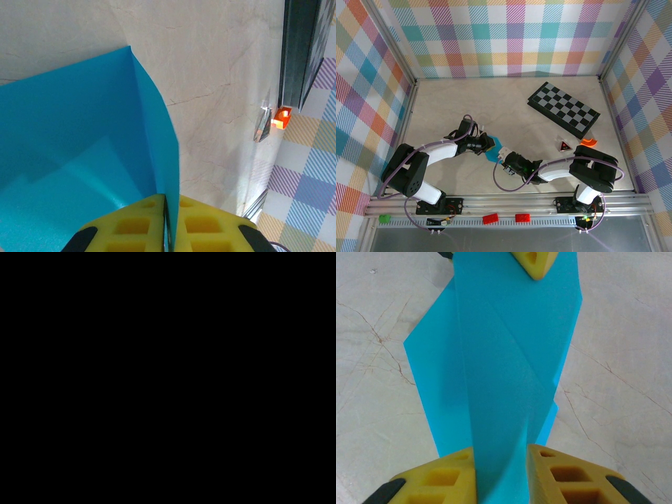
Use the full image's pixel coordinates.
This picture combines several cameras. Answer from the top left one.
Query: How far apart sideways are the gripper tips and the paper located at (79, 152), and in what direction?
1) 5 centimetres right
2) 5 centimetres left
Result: 2
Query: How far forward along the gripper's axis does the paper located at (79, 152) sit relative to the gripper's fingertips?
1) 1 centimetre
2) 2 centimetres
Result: 2
